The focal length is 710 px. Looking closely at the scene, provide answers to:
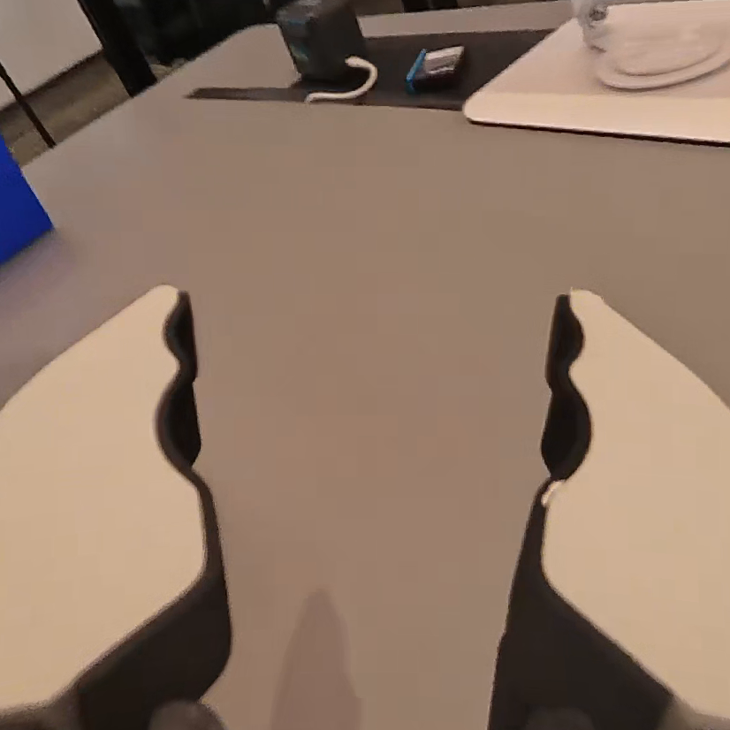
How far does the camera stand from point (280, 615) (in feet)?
0.799

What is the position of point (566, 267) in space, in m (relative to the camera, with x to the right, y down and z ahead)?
(0.092, -0.046, 0.324)

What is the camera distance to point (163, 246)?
0.497 m

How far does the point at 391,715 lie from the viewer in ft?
0.676

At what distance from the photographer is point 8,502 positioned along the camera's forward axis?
8.1 cm

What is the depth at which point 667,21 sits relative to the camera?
45.9cm

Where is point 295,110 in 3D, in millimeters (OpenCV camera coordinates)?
(-60, -220, 606)

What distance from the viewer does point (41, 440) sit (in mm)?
89

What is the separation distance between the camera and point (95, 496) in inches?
3.21

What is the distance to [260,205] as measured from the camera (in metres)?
0.488

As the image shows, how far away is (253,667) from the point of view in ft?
0.765
